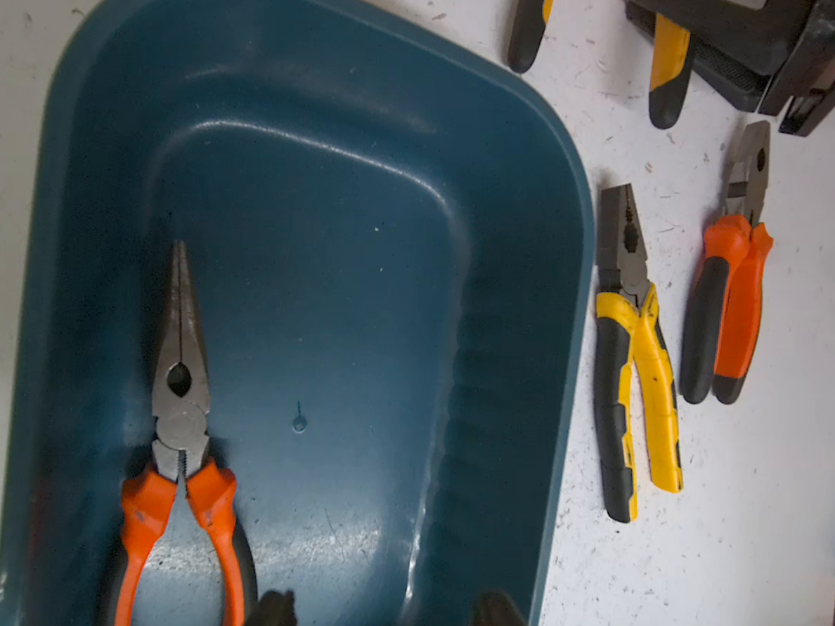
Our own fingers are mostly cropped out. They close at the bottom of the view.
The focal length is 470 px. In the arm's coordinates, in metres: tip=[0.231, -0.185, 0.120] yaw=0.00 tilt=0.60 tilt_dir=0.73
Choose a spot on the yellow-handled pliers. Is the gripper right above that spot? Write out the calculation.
Yellow-handled pliers: pixel (629, 343)
Spot straight below the gripper: (266, 461)
Error right in the picture ≈ 0.189 m
Error up in the picture ≈ 0.039 m
Picture right, in the arm's axes = (cos(yaw), sin(yaw)) = (cos(0.00), sin(0.00)) = (1.000, 0.000)
Picture up, in the arm's axes = (-sin(yaw), cos(yaw)) = (0.000, 1.000)
Move = error right * picture right + error up * picture up = 0.189 * (1.000, 0.000) + 0.039 * (0.000, 1.000) = (0.189, 0.039) m
Target = tip + move = (0.231, -0.185) + (0.189, 0.039) = (0.420, -0.146) m
Distance to move = sqrt(0.189^2 + 0.039^2) = 0.193 m
Lined up (within 0.02 m)? 0.193 >= 0.02, so no
